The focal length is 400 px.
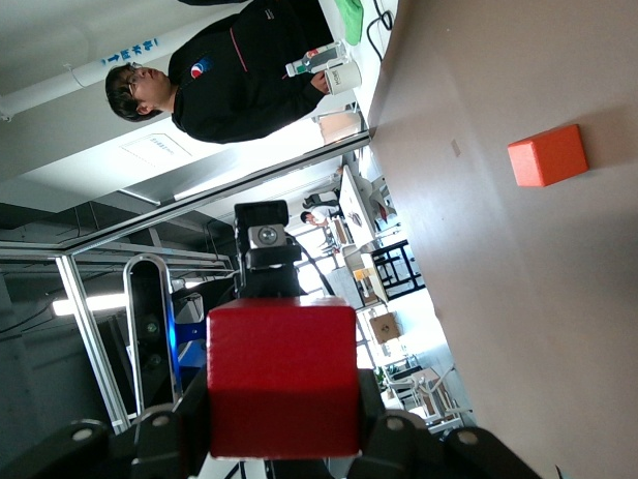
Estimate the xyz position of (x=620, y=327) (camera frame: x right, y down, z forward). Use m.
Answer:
(0.335, 0.098, 0.440)

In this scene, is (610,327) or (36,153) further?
(36,153)

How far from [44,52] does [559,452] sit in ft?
10.953

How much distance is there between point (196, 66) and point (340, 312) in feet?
5.771

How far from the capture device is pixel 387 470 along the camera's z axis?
8.9cm

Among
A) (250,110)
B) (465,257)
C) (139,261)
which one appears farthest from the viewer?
(250,110)

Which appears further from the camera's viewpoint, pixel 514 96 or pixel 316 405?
pixel 514 96

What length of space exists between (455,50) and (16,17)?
2.811m

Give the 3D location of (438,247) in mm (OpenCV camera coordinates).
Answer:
(318, 22, 1064)

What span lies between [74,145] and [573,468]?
121.04 inches

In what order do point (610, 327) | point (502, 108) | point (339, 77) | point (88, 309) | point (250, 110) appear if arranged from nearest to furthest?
point (610, 327), point (502, 108), point (339, 77), point (88, 309), point (250, 110)

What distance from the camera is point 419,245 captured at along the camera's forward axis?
1.276 meters

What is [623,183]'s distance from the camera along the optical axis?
1.198ft

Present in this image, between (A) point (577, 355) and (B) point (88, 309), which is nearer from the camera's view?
(A) point (577, 355)

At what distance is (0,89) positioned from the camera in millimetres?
2710

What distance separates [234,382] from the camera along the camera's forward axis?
13.1cm

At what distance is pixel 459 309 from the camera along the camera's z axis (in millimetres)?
1073

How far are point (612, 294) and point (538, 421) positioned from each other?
1.589 ft

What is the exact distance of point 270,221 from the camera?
0.235 metres

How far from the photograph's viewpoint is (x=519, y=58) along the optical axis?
17.58 inches

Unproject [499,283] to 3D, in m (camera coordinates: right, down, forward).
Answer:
(0.334, 0.082, 0.736)

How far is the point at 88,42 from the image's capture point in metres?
2.616

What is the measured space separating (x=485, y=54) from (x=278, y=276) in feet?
1.485
